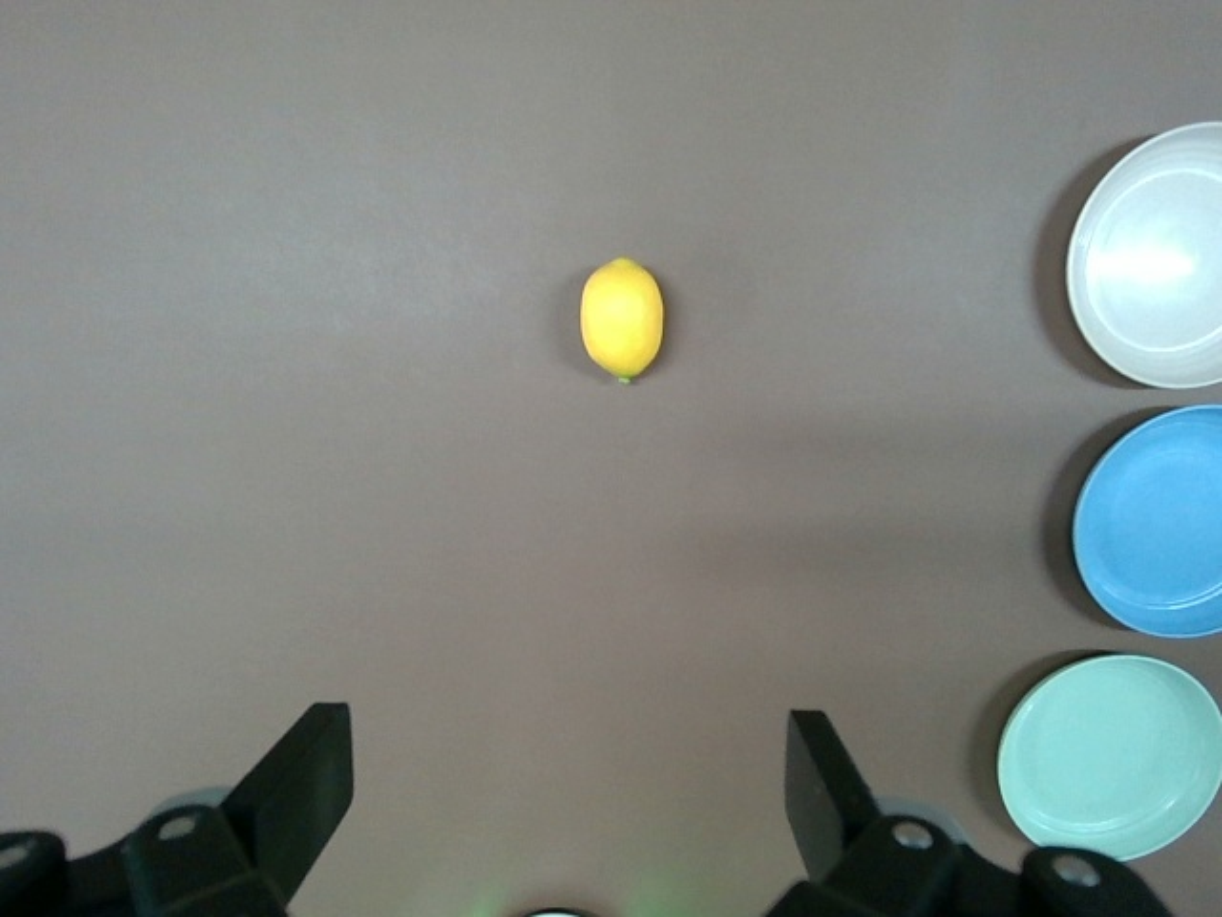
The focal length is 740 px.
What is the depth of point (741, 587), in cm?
63.7
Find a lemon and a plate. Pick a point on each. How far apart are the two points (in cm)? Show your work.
Lemon: pixel (621, 297), depth: about 53.2 cm
Plate: pixel (1142, 266), depth: about 58.4 cm
Offset in the image plane: about 41.7 cm
Depth offset = 58.4 - 53.2 = 5.2 cm
Straight-line distance = sqrt(offset in the image plane^2 + depth offset^2) = sqrt(41.7^2 + 5.2^2) = 42.0 cm
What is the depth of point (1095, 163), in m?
0.577
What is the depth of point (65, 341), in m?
0.597
